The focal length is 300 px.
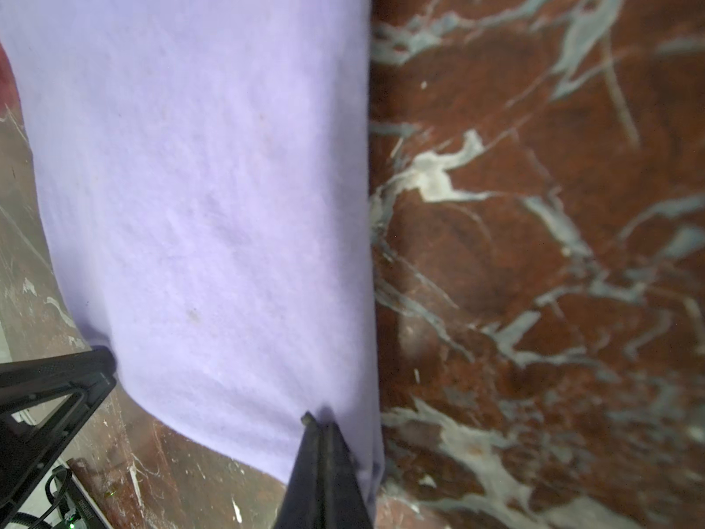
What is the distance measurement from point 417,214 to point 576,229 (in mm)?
29

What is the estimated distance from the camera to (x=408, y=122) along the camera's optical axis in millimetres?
69

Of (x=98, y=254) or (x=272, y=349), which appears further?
(x=98, y=254)

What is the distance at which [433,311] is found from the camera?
7.5cm

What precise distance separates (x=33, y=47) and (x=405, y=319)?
0.19 m

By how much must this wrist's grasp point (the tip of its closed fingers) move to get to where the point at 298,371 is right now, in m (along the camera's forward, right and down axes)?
(0.001, -0.006, -0.019)

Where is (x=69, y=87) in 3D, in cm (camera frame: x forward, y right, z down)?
(10.8, -11.4, -6.7)

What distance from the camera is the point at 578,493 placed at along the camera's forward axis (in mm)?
69

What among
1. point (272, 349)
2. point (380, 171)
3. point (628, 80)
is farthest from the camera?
point (272, 349)

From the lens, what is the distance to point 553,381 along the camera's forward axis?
0.07 m

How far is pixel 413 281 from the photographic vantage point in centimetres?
7.6

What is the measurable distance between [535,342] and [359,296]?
39 mm

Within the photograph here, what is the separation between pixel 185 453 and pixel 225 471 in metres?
0.04

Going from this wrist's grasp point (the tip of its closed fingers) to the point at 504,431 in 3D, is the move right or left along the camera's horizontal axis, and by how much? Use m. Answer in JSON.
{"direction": "right", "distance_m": 0.047}

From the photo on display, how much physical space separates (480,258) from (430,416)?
4.2cm

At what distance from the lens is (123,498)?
9.59 inches

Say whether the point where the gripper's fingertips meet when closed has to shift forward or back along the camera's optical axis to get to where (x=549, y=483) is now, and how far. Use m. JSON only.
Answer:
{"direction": "back", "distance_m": 0.022}

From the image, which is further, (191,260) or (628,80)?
(191,260)

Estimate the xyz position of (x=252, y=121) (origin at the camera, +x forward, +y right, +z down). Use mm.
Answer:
(71, -25, -33)

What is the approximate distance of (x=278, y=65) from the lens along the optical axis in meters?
0.07

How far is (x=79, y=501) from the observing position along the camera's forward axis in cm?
31.3

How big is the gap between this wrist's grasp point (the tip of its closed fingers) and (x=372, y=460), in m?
0.02

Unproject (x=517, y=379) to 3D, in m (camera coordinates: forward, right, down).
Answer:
(0.070, 0.036, 0.024)

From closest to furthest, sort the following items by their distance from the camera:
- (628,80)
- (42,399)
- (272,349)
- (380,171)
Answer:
(628,80) → (380,171) → (272,349) → (42,399)

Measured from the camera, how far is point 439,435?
8.2 centimetres
